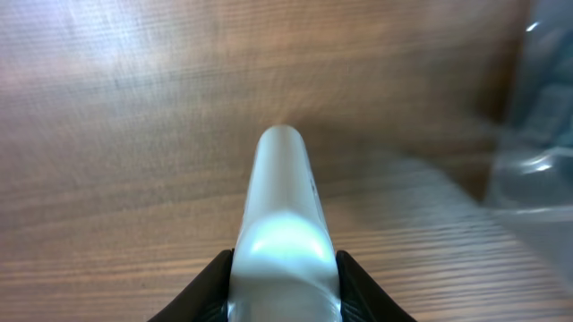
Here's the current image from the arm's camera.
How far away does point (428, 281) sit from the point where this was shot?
I'd say 23.7 centimeters.
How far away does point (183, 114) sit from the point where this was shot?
I'd say 17.6 centimeters.
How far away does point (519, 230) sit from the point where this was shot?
I'd say 21.9 centimeters.
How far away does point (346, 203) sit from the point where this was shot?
I'd say 20.5 centimeters.
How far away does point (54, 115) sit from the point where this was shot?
I'd say 17.3 centimeters.
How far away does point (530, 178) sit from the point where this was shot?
I'd say 20.1 centimeters.
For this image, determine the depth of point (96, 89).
Point (96, 89) sits about 16.8 centimeters away.
